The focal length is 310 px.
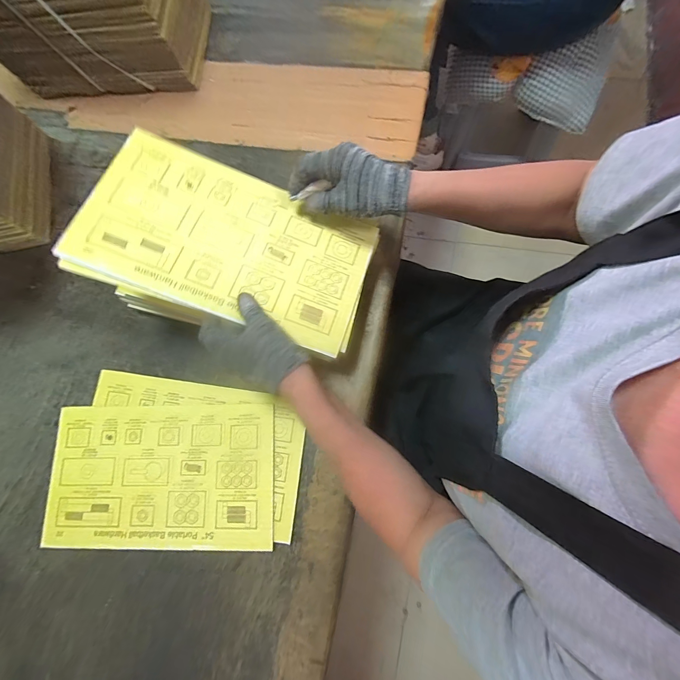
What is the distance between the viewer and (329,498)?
0.399 metres

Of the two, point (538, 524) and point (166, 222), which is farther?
point (166, 222)

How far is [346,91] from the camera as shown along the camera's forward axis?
1.675ft

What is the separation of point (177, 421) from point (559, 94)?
1.093 metres

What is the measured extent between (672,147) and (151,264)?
46.7 cm

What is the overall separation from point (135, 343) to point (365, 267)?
1.179 feet

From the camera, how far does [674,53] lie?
1062mm

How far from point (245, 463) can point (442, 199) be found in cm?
40.1

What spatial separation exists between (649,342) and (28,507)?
66.4 centimetres

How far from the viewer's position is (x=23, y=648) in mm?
365

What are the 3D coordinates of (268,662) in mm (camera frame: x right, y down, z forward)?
(-81, 367, 355)

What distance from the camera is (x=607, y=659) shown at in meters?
0.137

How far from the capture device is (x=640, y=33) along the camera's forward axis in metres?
1.125

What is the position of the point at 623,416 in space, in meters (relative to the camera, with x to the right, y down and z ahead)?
(0.151, 0.041, 0.166)

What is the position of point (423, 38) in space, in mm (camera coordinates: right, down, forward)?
(137, -492, 511)

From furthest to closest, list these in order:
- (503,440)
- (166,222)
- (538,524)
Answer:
(166,222)
(503,440)
(538,524)

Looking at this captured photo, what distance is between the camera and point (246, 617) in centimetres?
36.8

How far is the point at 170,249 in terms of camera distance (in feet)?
1.161

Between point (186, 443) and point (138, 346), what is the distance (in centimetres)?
16.6

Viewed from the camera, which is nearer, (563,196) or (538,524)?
(538,524)

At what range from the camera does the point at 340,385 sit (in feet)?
1.396

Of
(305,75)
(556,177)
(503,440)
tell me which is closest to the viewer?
(503,440)

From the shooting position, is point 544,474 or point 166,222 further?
point 166,222
